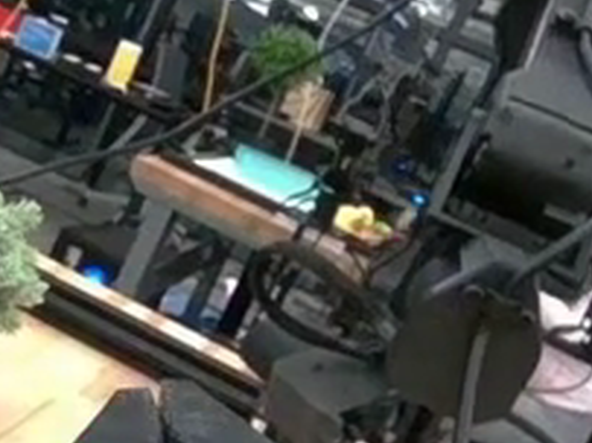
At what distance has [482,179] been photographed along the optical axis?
502mm

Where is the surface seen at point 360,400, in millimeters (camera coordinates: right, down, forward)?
(29, 89, 484)

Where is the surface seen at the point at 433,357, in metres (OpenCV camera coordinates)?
(0.058, 0.061, 0.448)

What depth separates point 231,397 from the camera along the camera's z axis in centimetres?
77.3

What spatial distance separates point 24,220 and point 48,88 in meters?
4.128

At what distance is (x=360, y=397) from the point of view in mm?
487

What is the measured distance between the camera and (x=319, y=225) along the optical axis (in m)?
2.307

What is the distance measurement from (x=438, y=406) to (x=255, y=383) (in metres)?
0.380

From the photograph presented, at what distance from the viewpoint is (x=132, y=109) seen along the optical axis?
4.170m

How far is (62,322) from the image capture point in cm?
77.8

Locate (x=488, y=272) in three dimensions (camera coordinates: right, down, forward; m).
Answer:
(0.080, 0.023, 0.444)

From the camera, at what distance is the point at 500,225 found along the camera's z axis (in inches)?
19.73

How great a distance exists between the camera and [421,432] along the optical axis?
1.666 ft

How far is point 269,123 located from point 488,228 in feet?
8.960

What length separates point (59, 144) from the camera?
4.474 meters
